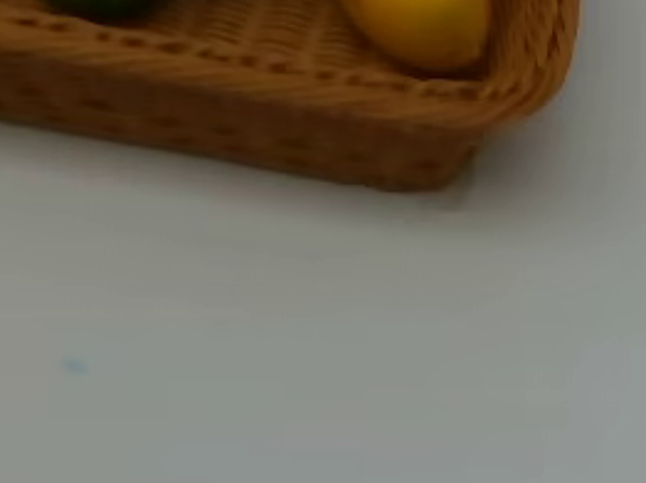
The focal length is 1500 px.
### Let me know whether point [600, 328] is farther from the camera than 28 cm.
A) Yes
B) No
A)

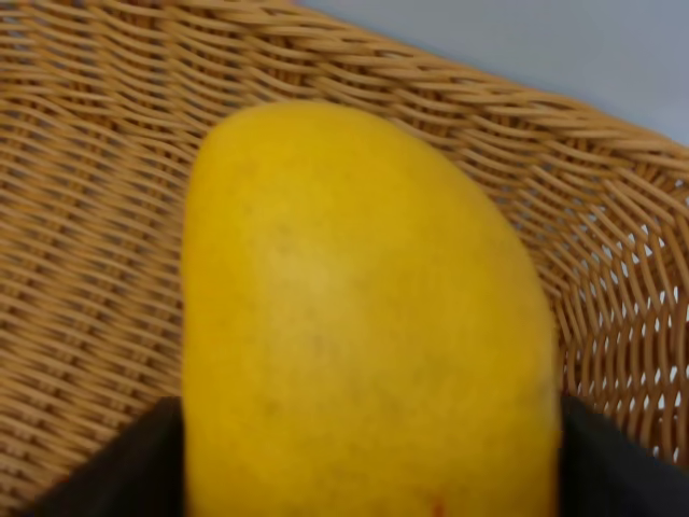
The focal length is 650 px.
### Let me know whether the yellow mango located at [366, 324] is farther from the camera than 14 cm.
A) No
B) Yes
A)

